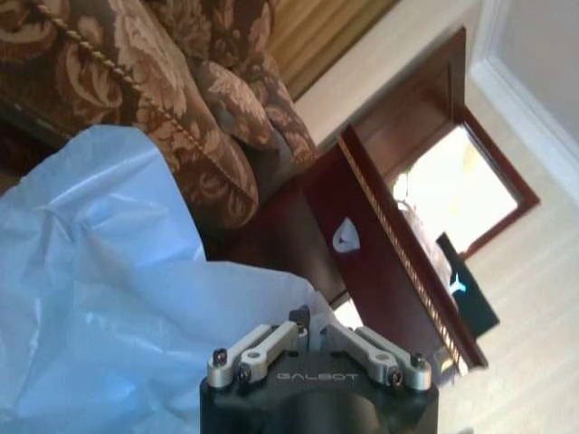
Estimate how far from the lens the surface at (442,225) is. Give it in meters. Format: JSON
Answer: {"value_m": 2.970}
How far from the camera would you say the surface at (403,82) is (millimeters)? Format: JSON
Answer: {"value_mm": 2534}
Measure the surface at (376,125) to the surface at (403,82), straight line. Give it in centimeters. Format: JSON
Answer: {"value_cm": 34.2}
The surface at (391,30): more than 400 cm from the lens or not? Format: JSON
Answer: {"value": false}
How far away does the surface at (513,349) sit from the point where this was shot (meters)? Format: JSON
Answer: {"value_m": 2.463}
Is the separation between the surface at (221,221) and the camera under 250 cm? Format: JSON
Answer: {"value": true}
